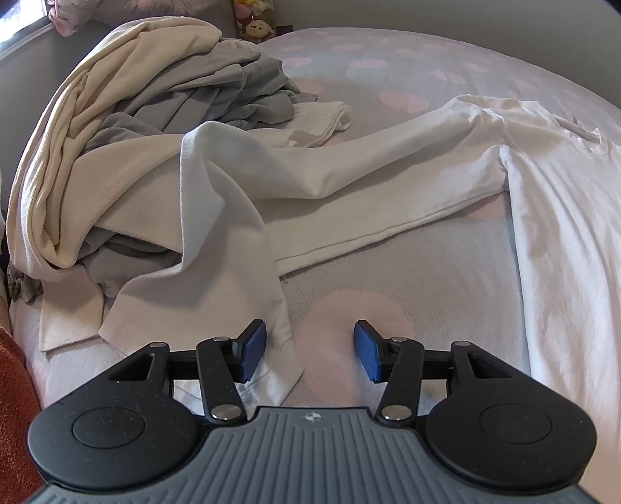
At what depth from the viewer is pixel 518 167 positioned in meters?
0.214

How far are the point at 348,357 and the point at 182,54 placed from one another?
0.308 metres

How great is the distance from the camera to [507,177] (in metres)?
0.206

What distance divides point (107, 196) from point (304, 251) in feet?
0.449

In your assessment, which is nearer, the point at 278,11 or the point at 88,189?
the point at 88,189

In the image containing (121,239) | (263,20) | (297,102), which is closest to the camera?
(121,239)

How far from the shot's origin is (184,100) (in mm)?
210

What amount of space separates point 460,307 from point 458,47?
3.018 feet

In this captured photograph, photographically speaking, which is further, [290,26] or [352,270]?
[290,26]

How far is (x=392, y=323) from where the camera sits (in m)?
0.156

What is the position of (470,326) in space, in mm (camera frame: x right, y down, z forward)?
(93, 41, 149)

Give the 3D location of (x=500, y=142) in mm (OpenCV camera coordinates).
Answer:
(209, -128, 254)

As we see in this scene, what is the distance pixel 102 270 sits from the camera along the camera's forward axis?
0.530 feet

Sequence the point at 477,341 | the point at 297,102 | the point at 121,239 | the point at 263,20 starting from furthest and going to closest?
1. the point at 263,20
2. the point at 297,102
3. the point at 121,239
4. the point at 477,341

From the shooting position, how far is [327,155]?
221 millimetres

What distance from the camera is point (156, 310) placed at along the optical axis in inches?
6.56

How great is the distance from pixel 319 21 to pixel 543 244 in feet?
6.679

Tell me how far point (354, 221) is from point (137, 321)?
0.164 metres

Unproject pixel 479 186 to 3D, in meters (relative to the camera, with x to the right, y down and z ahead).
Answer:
(0.138, -0.059, 0.206)

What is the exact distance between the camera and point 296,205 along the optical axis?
217mm

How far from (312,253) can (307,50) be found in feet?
2.032

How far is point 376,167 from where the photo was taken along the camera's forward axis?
0.223m

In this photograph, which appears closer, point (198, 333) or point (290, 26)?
point (198, 333)
